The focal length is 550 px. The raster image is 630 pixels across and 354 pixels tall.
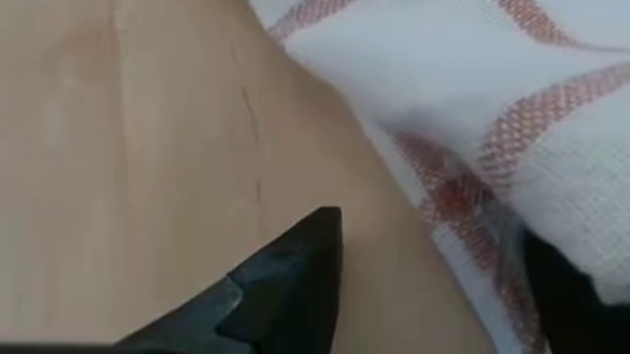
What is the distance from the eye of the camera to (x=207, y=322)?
0.065 meters

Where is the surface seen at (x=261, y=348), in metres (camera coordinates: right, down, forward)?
(-0.005, 0.018, 0.060)

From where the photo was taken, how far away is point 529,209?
0.081 m

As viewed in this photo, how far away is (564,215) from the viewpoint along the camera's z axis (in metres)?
0.076

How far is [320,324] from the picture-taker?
85 mm

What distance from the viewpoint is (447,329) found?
0.110 m

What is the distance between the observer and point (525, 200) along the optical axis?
0.267 ft

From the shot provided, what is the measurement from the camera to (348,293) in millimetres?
115

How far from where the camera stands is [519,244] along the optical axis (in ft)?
0.336

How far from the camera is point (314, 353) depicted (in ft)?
0.269

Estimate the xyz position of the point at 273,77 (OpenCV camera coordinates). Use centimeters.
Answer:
(-0.9, -2.4, 13.1)
